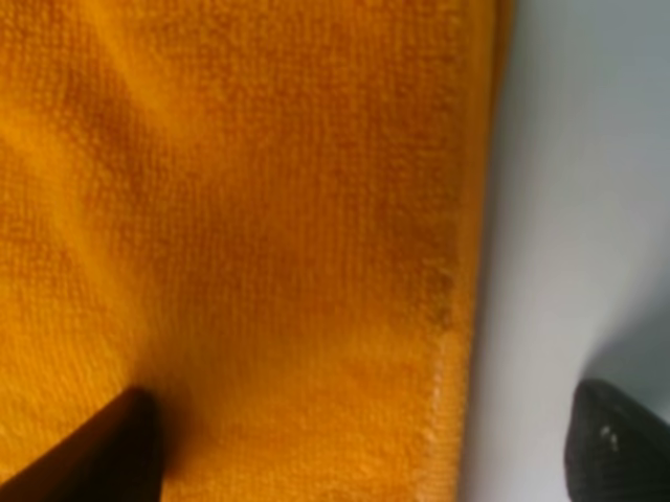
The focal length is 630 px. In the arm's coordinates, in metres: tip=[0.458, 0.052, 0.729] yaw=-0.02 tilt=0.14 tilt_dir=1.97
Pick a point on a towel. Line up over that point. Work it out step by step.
Towel: at (241, 230)
Where the gripper would land: (357, 409)
Error right in the picture ≈ -0.018 m
Error up in the picture ≈ 0.039 m
Picture right, in the arm's axes = (cos(yaw), sin(yaw)) = (cos(-0.02), sin(-0.02)) = (1.000, -0.020)
Picture up, in the arm's axes = (-sin(yaw), cos(yaw)) = (0.020, 1.000)
Move = error right × picture right + error up × picture up = -0.018 × (1.000, -0.020) + 0.039 × (0.020, 1.000) = (-0.017, 0.039) m
New position = tip + move = (0.458, 0.052) + (-0.017, 0.039) = (0.441, 0.091) m
Distance to move = √((-0.017)² + 0.039²) = 0.043 m
Already lined up (within 0.02 m)? 0.043 ≥ 0.02, so no
